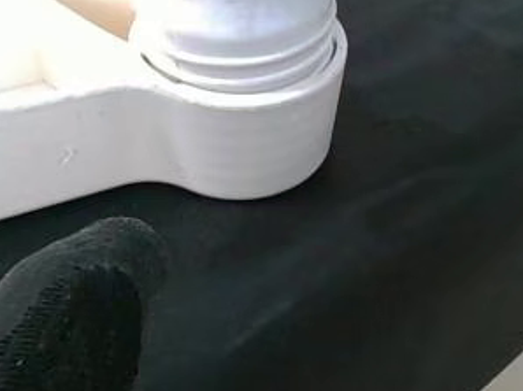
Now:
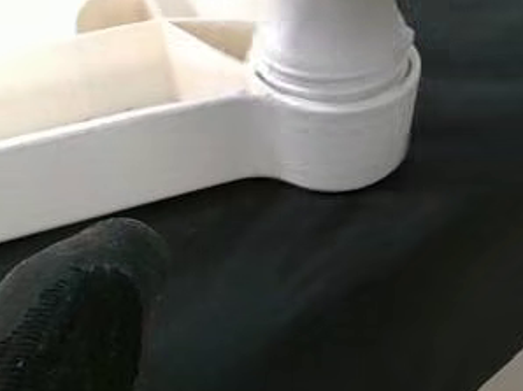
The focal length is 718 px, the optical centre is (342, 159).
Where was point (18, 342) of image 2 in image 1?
on the gripper
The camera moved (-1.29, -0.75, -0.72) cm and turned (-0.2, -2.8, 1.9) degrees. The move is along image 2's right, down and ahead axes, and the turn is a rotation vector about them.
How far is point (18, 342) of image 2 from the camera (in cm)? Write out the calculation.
In image 1: it moves with the camera, so can't triangulate
Depth ≈ 6.8 cm
